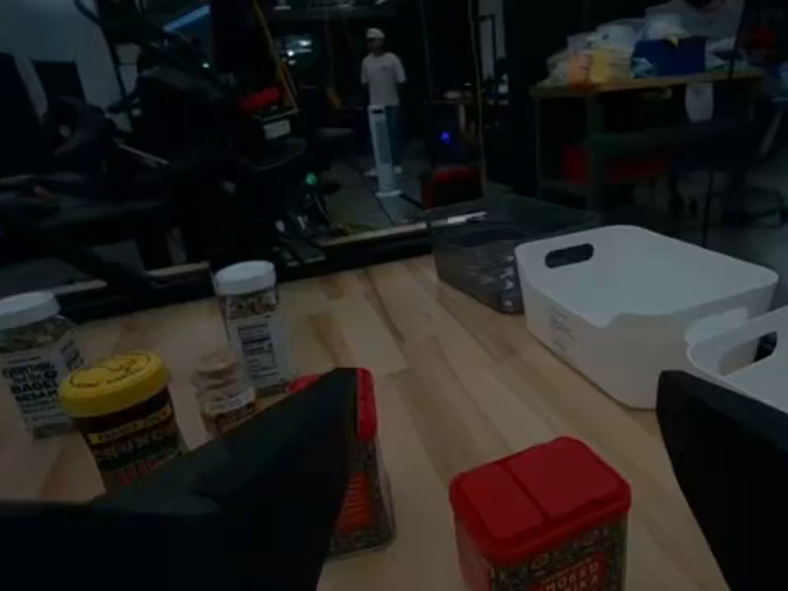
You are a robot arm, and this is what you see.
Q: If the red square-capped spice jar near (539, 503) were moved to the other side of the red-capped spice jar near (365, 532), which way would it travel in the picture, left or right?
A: left
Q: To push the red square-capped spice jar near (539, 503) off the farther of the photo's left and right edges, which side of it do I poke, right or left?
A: right
